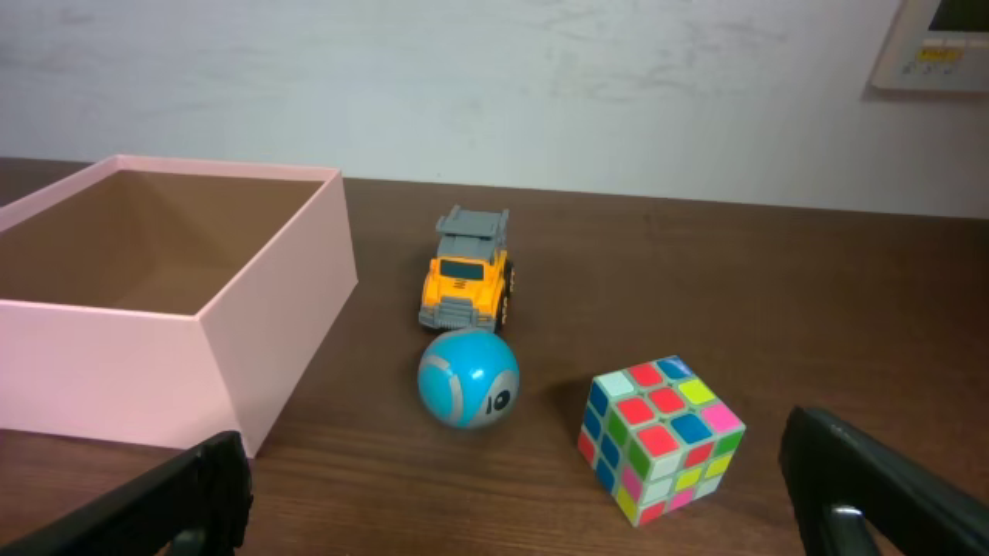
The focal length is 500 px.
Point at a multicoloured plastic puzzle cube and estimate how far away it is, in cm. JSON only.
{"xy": [660, 431], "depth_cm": 23.9}
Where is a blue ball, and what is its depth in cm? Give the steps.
Location: (469, 368)
Opposite edges: (419, 378), (518, 378)
Size in pixels = 518 - 419 = 99 px
Actual size ≈ 5.7 cm
Distance from the camera = focal length * actual size / size in pixels = 500 * 5.7 / 99 = 28.8 cm
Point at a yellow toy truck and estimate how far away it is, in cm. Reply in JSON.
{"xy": [469, 286], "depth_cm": 36.0}
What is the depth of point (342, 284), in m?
0.40
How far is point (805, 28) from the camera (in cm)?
49.7
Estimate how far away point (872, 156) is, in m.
0.56
